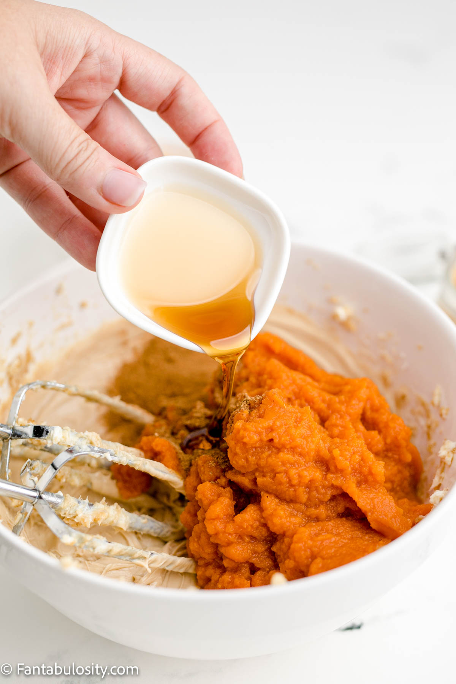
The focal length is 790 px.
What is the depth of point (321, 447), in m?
0.290
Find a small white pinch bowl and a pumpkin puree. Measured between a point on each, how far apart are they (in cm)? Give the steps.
Small white pinch bowl: at (229, 198), depth: about 29.8 cm
Pumpkin puree: at (290, 472), depth: about 28.3 cm
Offset across the image: about 10.4 cm
Depth offset = 29.8 - 28.3 = 1.5 cm
Distance = sqrt(offset across the image^2 + depth offset^2) = sqrt(10.4^2 + 1.5^2) = 10.5 cm
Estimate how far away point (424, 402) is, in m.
0.334
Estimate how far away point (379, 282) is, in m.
0.344
